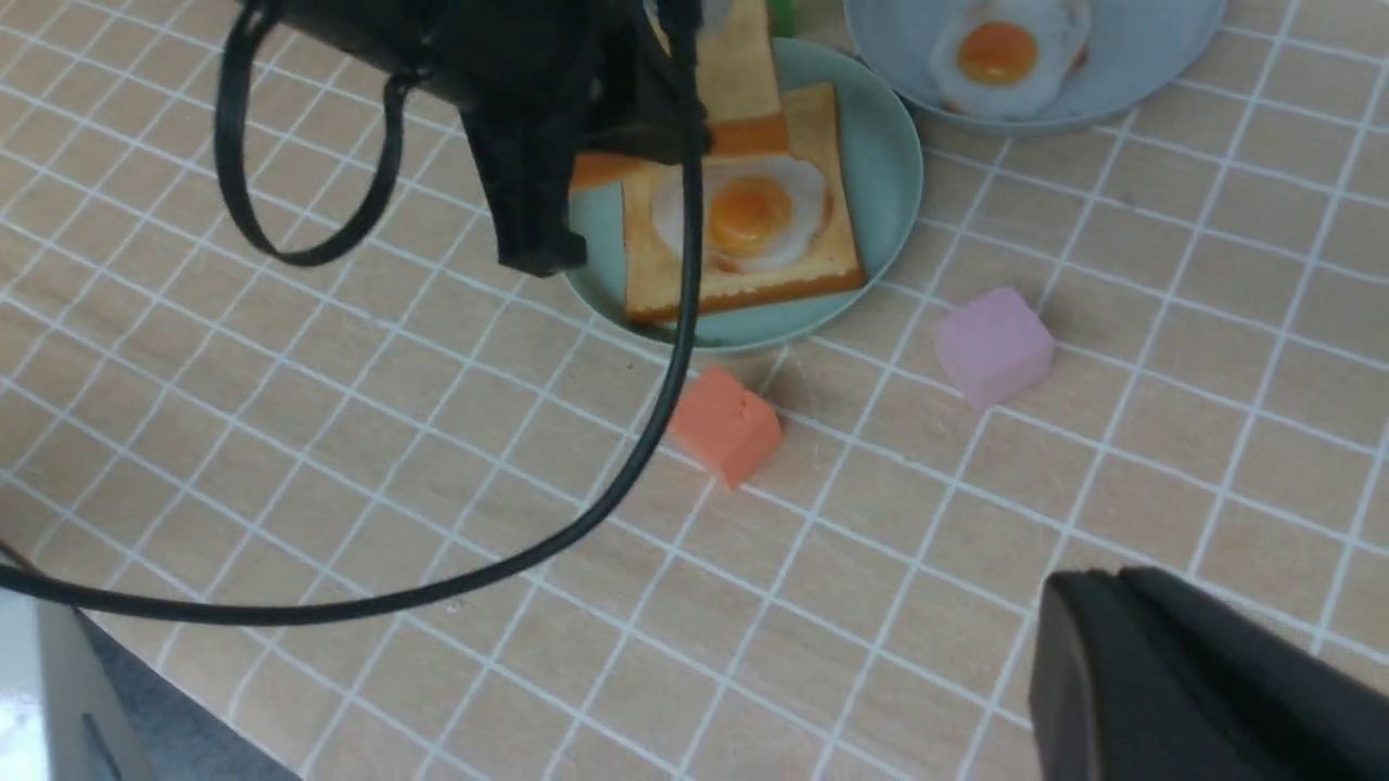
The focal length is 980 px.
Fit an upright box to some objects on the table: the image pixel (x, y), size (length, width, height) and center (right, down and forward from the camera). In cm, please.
pink cube: [993, 347]; [4.1, 3.8, 3.4]; [12.6, -1.3, 41.8] cm
orange cube: [721, 423]; [3.9, 3.6, 3.4]; [1.3, 1.9, 43.0] cm

